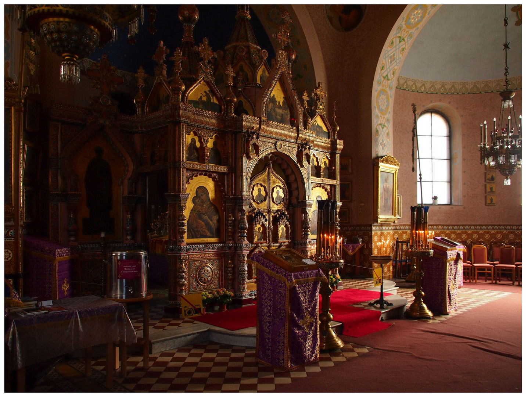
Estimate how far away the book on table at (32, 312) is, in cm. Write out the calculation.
Opposite edges: (17, 312), (47, 310)
True size ≈ 26.9 cm
Size in the image = √((47 − 17)² + (312 − 310)²) = 30 px
Focal length ≈ 410 px
Distance from the camera = focal length × true size ÷ size in the image = 410 × 26.9 ÷ 30 = 367.6 cm
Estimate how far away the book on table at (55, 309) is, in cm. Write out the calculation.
Opposite edges: (41, 307), (66, 309)
True size ≈ 23.4 cm
Size in the image = √((66 − 41)² + (309 − 307)²) = 25 px
Distance from the camera = focal length × true size ÷ size in the image = 410 × 23.4 ÷ 25 = 383.8 cm
